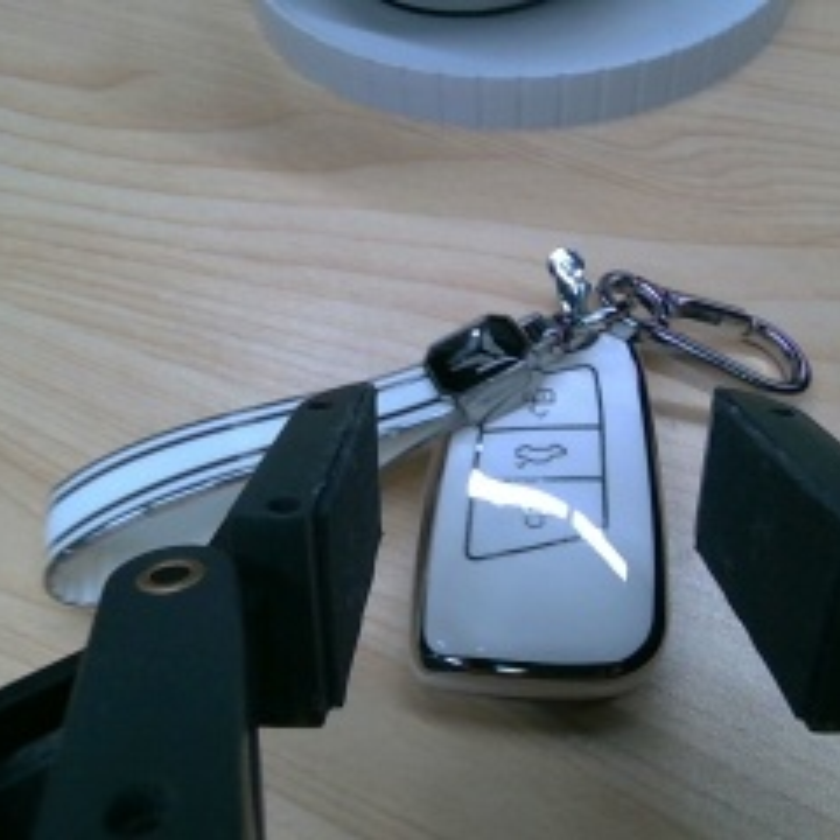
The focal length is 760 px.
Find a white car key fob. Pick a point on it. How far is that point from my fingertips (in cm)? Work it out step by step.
Where the fingertips would meet: at (538, 464), depth ≈ 11.2 cm
White car key fob: at (537, 603), depth ≈ 11.7 cm
Ahead = object depth - fingertip depth = 11.7 - 11.2 = 0.5 cm
Right of the fingertips ≈ 0.0 cm
Down from the fingertips ≈ 2.2 cm
Total distance = √(ahead² + right² + down²) = √(0.5² + 0.0² + 2.2²) = 2.3 cm
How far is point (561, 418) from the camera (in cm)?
12.2
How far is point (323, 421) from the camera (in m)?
0.09
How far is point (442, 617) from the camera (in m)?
0.12
